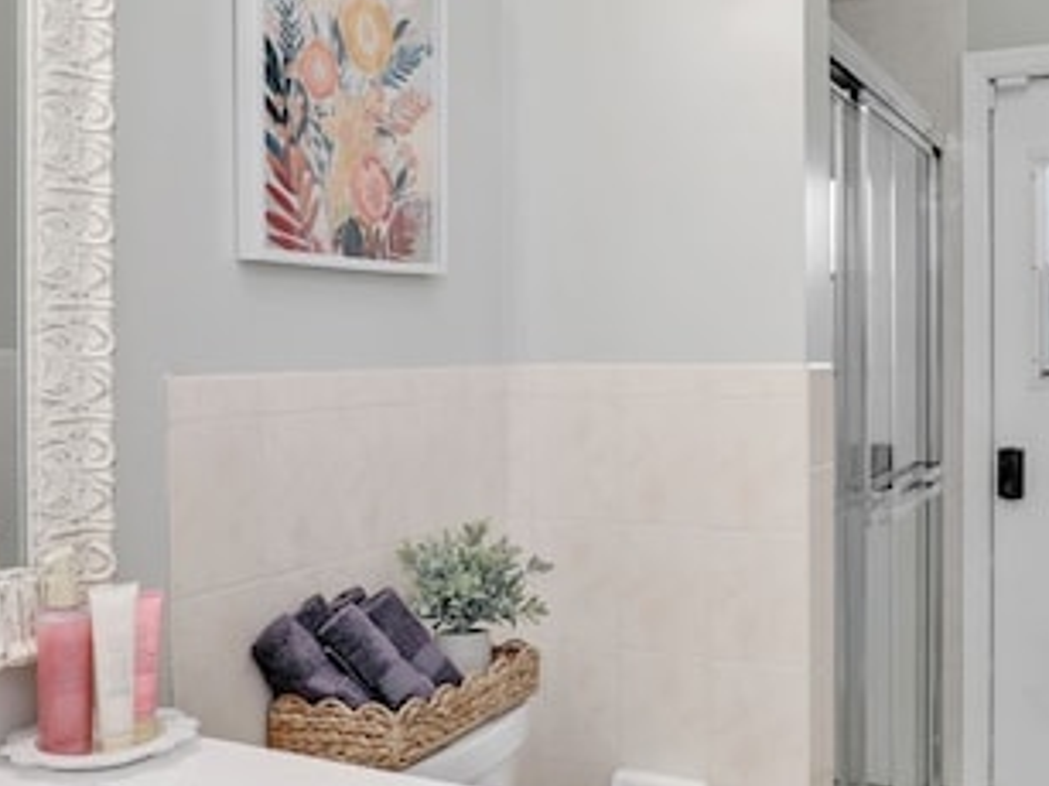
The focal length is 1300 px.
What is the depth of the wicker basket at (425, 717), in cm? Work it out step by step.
Edge pixels: (264, 744), (541, 678)
Actual span ≈ 32.6 cm
Span in pixels = √((541 - 264)² + (744 - 678)²) = 285 px
Depth = focal length × actual span / span in pixels = 1300 × 32.6 / 285 = 148.7 cm
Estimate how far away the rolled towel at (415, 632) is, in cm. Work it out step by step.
Edge pixels: (370, 593), (451, 685)
Actual span ≈ 15.5 cm
Span in pixels = √((451 - 370)² + (685 - 593)²) = 123 px
Depth = focal length × actual span / span in pixels = 1300 × 15.5 / 123 = 163.8 cm
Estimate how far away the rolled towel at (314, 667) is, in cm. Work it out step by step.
Edge pixels: (277, 617), (356, 707)
Actual span ≈ 14.1 cm
Span in pixels = √((356 - 277)² + (707 - 617)²) = 120 px
Depth = focal length × actual span / span in pixels = 1300 × 14.1 / 120 = 152.8 cm
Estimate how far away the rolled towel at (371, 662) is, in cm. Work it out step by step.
Edge pixels: (338, 609), (424, 699)
Actual span ≈ 14.9 cm
Span in pixels = √((424 - 338)² + (699 - 609)²) = 124 px
Depth = focal length × actual span / span in pixels = 1300 × 14.9 / 124 = 156.2 cm
